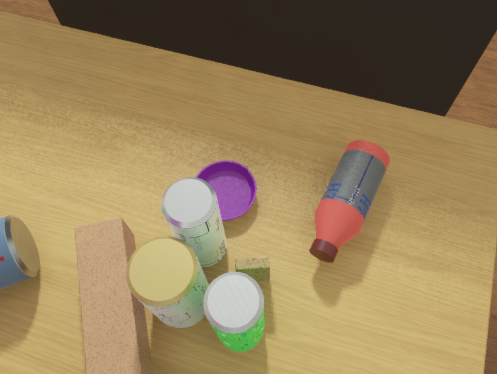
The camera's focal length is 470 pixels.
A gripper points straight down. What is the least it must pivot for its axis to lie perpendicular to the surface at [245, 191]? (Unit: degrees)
about 1°
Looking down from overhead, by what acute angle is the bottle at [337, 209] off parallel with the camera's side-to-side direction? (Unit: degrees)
about 63°
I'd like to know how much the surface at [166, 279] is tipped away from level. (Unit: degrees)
about 0°
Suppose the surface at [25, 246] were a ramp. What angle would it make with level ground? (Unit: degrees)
about 90°
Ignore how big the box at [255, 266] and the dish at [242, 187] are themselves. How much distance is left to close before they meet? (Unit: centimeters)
about 6 cm
